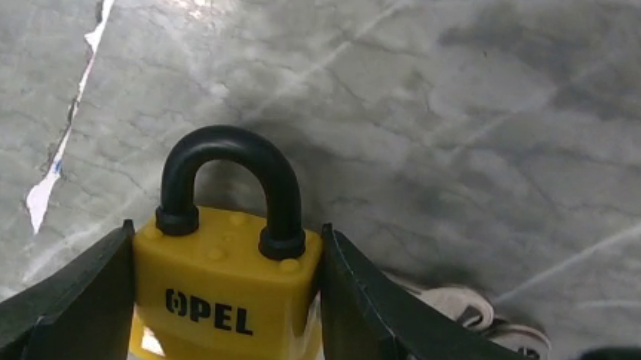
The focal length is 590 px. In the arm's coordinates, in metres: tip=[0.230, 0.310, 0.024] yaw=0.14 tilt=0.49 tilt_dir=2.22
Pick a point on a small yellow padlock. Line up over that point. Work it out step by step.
Small yellow padlock: pixel (226, 295)
Going straight down, the gripper lands at: (227, 239)
Offset right in the image ≈ 0.006 m
Offset up in the image ≈ 0.000 m
Image right, in the arm's axes = (cos(yaw), sin(yaw)) = (cos(0.14), sin(0.14)) = (0.990, 0.140)
Image up, in the arm's axes = (-sin(yaw), cos(yaw)) = (-0.140, 0.990)
Move = offset right * image right + offset up * image up = 0.006 * (0.990, 0.140) + 0.000 * (-0.140, 0.990) = (0.006, 0.001) m
New position = tip + move = (0.230, 0.310) + (0.006, 0.001) = (0.236, 0.311) m
Length of the move = sqrt(0.006^2 + 0.001^2) = 0.006 m
Already lined up (within 0.02 m)? 0.006 < 0.02, so yes
